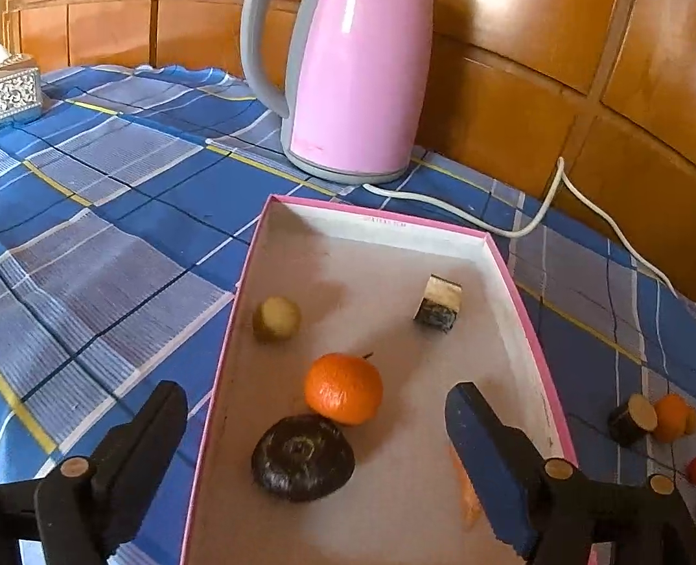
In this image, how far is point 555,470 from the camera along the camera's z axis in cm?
7.2

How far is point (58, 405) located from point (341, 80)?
33.3 cm

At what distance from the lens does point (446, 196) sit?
0.42 meters

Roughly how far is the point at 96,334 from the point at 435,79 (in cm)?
48.5

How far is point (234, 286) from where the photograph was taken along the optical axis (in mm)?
259

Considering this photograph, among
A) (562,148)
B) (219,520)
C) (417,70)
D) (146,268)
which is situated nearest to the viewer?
(219,520)

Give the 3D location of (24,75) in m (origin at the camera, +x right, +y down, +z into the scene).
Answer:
(-0.449, -0.295, 0.363)

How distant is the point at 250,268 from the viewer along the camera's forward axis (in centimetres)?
24.0

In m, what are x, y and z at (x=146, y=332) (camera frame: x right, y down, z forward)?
(-0.119, 0.030, 0.215)

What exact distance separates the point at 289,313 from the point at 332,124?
0.695 feet

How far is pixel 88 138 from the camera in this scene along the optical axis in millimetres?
390

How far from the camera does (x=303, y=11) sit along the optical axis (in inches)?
11.93

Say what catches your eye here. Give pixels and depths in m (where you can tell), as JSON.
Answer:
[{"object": "small yellow-green fruit", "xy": [276, 319], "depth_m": 0.219}, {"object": "orange strip", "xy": [467, 499]}, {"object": "pink kettle", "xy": [356, 59], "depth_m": 0.314}, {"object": "pink-rimmed box", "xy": [500, 266], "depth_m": 0.294}, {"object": "dark round fruit", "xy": [302, 457], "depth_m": 0.159}]

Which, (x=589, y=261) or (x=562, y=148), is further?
(x=562, y=148)

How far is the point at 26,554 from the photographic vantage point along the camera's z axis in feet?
0.38

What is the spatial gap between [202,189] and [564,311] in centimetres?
34.8

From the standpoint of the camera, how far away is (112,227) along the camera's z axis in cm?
27.9

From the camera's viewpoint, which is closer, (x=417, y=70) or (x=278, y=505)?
(x=278, y=505)
